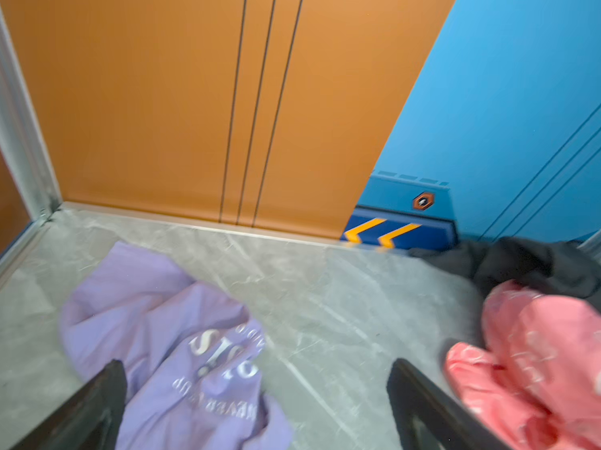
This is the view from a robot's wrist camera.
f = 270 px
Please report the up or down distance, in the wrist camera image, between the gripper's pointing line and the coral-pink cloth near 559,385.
218 mm down
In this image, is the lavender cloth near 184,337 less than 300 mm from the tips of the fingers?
yes
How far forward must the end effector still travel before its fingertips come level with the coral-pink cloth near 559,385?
139 mm
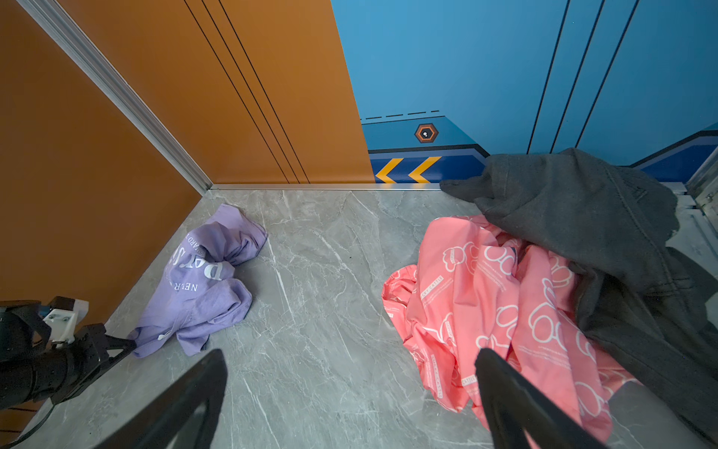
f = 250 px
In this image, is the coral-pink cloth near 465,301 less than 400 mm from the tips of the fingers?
yes
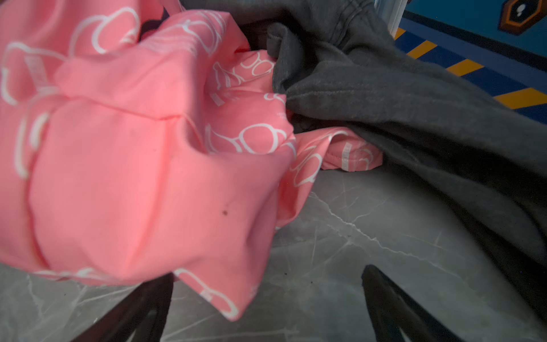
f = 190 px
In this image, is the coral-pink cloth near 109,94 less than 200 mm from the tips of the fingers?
yes
